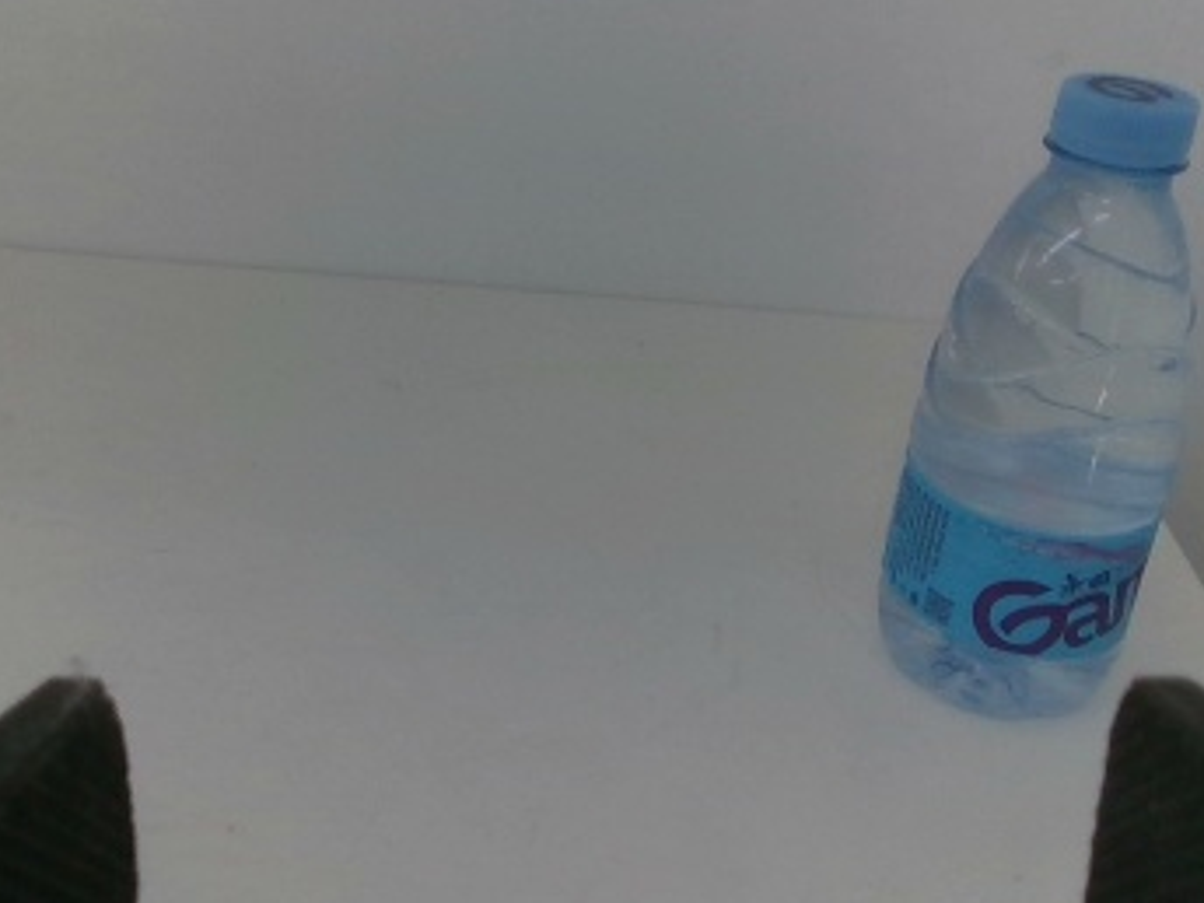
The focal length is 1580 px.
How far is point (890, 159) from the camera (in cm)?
60.8
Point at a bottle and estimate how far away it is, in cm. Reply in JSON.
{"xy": [1041, 456], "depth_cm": 37.6}
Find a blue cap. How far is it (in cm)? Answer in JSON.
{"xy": [1128, 117], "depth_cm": 34.2}
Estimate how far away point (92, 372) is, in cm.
55.2
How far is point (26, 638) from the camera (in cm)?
41.6
